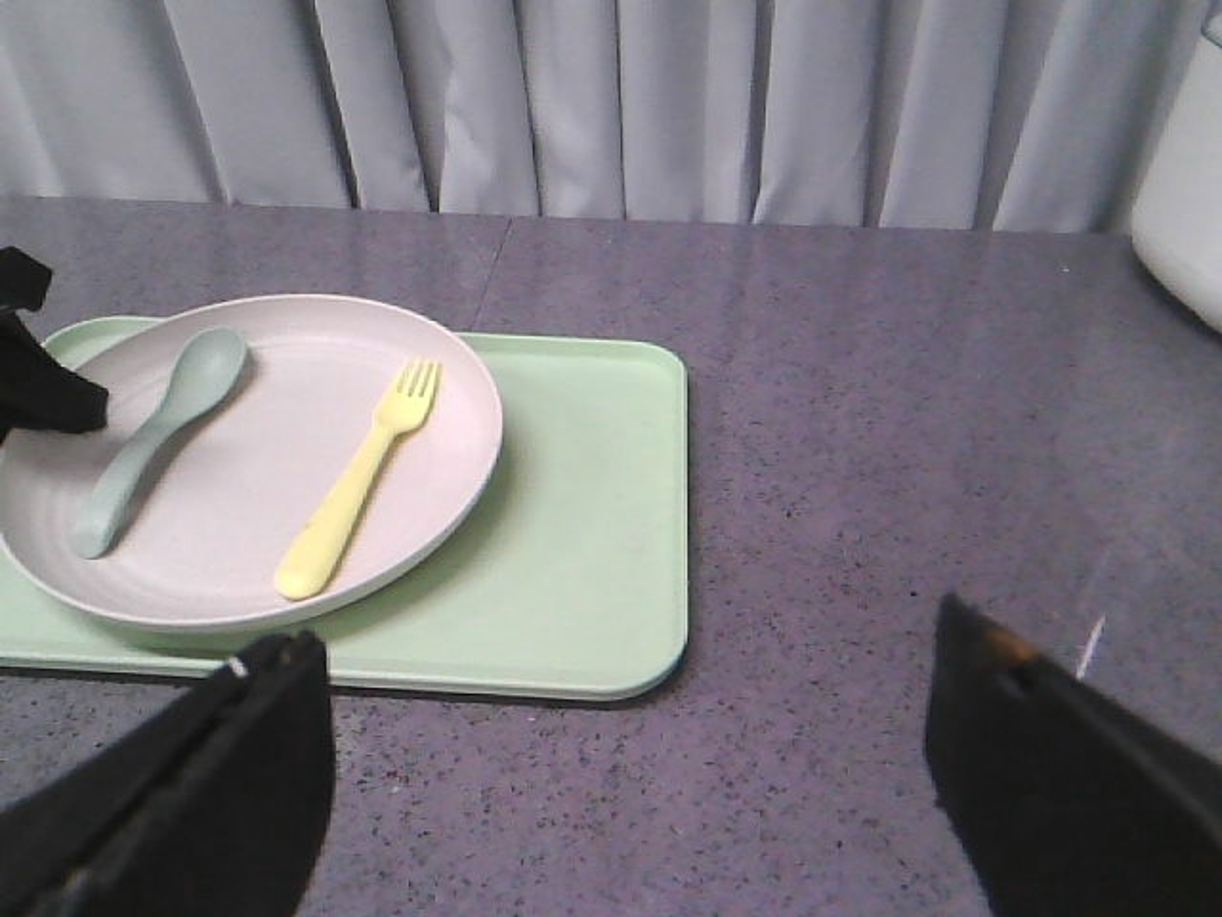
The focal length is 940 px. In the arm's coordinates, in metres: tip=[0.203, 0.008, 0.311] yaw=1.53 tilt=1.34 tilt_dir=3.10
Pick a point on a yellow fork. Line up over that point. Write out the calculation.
Yellow fork: pixel (312, 558)
Spot straight below the gripper: below the picture
Error right in the picture ≈ -0.137 m
Error up in the picture ≈ 0.238 m
Picture right, in the arm's axes = (cos(yaw), sin(yaw)) = (cos(1.53), sin(1.53)) = (0.041, 0.999)
Picture up, in the arm's axes = (-sin(yaw), cos(yaw)) = (-0.999, 0.041)
Move = error right × picture right + error up × picture up = -0.137 × (0.041, 0.999) + 0.238 × (-0.999, 0.041) = (-0.243, -0.127) m
Target = tip + move = (0.203, 0.008) + (-0.243, -0.127) = (-0.040, -0.119) m
Distance to move = √((-0.243)² + (-0.127)²) = 0.274 m
Lined up already (within 0.02 m)? 0.274 ≥ 0.02, so no
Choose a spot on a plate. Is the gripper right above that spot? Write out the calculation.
Plate: pixel (201, 549)
Spot straight below the gripper: below the picture
Error right in the picture ≈ -0.188 m
Error up in the picture ≈ 0.247 m
Picture right, in the arm's axes = (cos(yaw), sin(yaw)) = (cos(1.53), sin(1.53)) = (0.041, 0.999)
Picture up, in the arm's axes = (-sin(yaw), cos(yaw)) = (-0.999, 0.041)
Move = error right × picture right + error up × picture up = -0.188 × (0.041, 0.999) + 0.247 × (-0.999, 0.041) = (-0.254, -0.178) m
Target = tip + move = (0.203, 0.008) + (-0.254, -0.178) = (-0.051, -0.170) m
Distance to move = √((-0.254)² + (-0.178)²) = 0.310 m
Lined up (within 0.02 m)? 0.310 ≥ 0.02, so no
